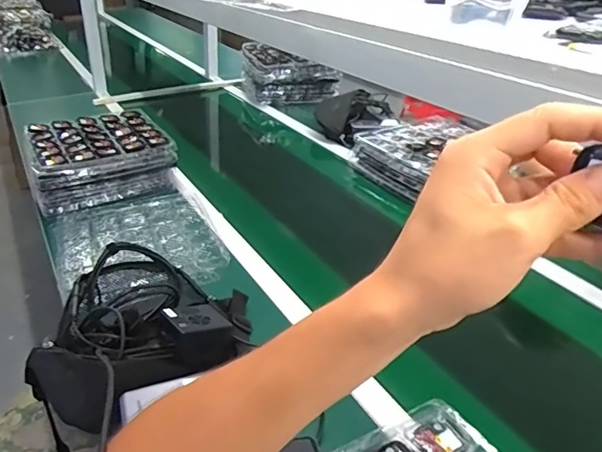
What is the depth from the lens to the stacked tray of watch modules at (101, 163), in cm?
108.3
